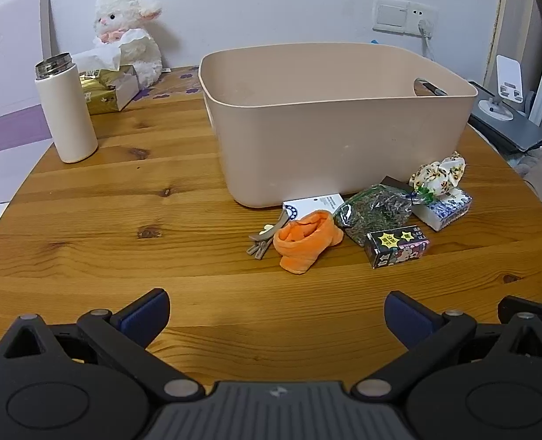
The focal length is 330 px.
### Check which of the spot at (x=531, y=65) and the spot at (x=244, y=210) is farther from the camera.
spot at (x=531, y=65)

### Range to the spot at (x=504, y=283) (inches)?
9.8

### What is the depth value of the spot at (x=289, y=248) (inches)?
10.2

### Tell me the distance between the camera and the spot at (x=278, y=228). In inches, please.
11.7

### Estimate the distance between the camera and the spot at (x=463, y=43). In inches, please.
27.4

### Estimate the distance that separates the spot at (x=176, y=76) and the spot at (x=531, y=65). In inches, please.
40.2

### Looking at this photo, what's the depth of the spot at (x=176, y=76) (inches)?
25.9

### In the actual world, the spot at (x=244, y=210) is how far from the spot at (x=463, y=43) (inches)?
32.3

